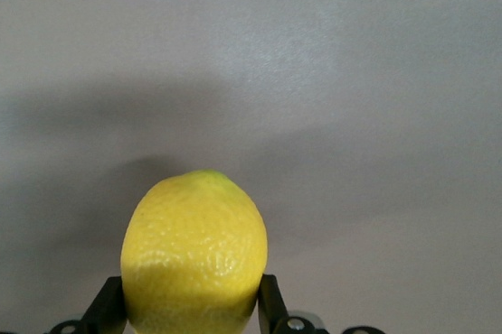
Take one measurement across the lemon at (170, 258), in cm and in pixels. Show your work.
Actual span ≈ 5.7 cm
Endpoints: (123, 245), (259, 282)
Apparent span = sqrt((259 - 123)^2 + (282 - 245)^2) = 141 px
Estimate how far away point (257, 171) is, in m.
0.23
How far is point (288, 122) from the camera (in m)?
0.23
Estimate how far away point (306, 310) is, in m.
0.26
